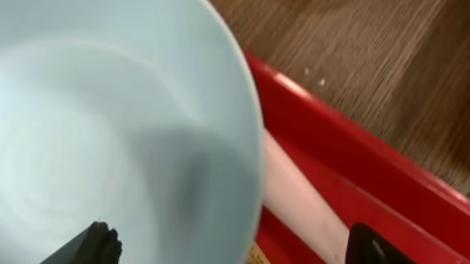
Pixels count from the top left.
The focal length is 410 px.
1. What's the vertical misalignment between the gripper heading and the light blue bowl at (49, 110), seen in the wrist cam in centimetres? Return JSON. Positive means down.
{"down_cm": -0.8}
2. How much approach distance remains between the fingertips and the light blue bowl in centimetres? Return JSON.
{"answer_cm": 5.3}
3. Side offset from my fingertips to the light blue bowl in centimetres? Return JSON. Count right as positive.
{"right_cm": -6.3}
